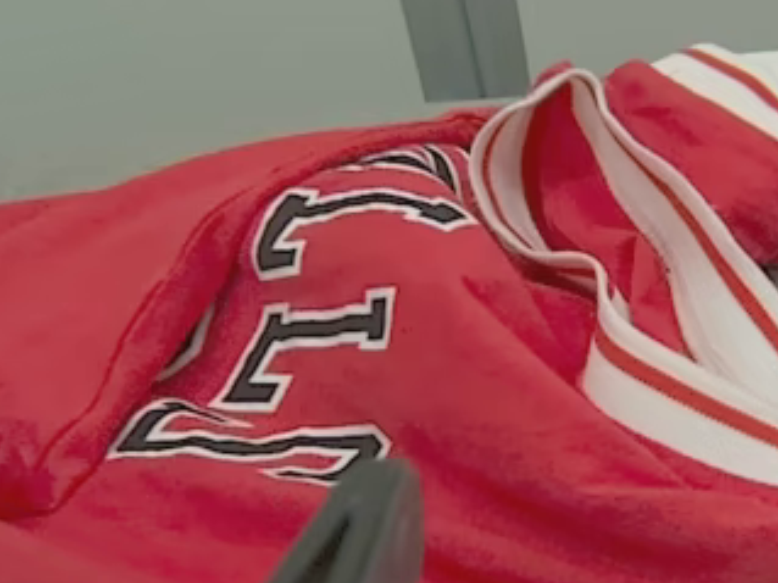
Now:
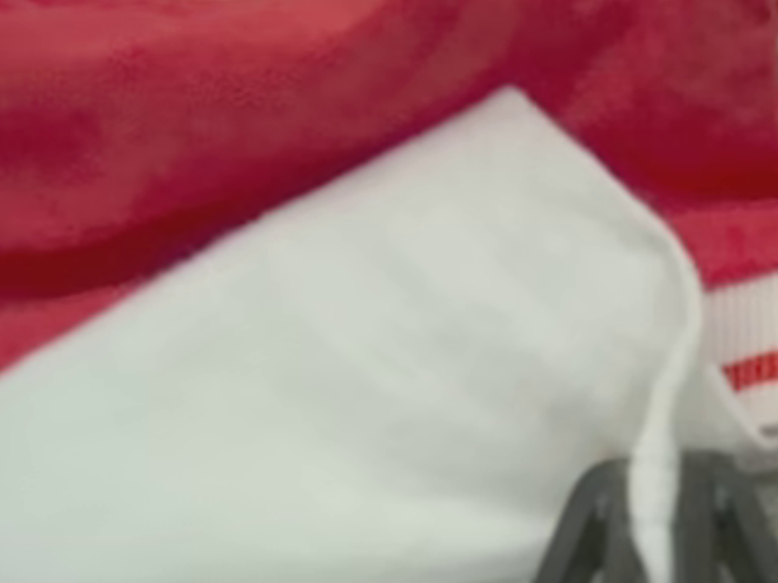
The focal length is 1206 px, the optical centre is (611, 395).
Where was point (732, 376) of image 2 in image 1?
out of view
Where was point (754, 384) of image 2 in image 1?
out of view
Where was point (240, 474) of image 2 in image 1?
out of view
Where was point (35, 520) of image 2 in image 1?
out of view
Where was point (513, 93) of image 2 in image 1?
out of view
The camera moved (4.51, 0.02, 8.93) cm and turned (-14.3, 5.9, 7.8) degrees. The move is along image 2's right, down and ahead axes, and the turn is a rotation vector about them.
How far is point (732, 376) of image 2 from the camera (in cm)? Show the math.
Match in image 1: out of view, so can't triangulate
Depth by eye ≈ 10.7 cm
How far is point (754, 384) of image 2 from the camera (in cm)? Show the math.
Match in image 1: out of view, so can't triangulate
Depth by eye ≈ 10.7 cm
